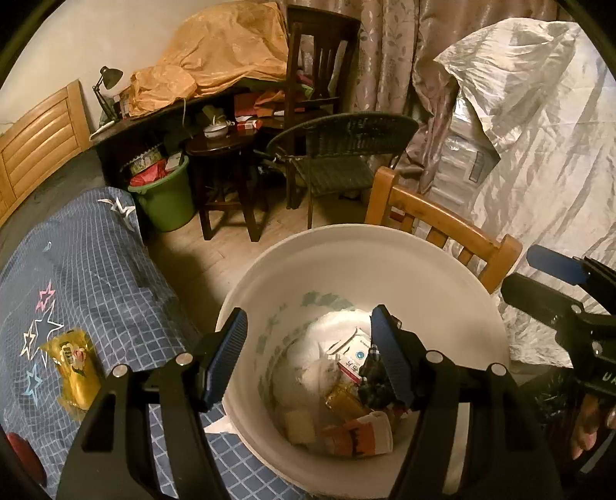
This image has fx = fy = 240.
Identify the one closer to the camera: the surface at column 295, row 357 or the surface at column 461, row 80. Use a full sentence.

Checking the surface at column 295, row 357 against the surface at column 461, row 80, the one with less depth is the surface at column 295, row 357.

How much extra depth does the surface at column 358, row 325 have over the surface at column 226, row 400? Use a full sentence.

The depth of the surface at column 358, row 325 exceeds that of the surface at column 226, row 400 by 210 millimeters.

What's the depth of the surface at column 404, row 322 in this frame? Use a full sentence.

The camera sees the surface at column 404, row 322 at a depth of 302 millimeters.

